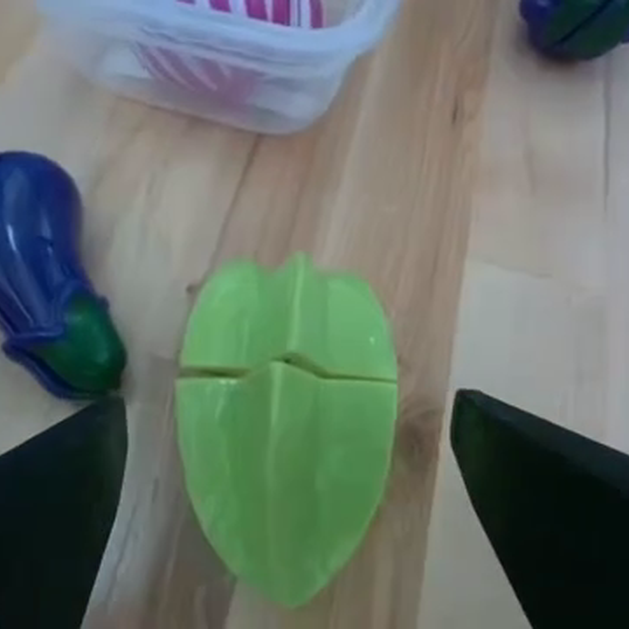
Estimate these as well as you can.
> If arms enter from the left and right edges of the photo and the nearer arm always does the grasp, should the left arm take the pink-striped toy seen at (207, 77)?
yes
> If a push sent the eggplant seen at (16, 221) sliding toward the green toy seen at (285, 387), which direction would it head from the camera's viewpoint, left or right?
right
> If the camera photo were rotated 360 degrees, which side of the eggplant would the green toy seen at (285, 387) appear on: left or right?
right
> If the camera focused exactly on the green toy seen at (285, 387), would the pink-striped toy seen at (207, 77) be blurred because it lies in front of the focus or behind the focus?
behind the focus
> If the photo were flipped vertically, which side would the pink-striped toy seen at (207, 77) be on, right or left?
left
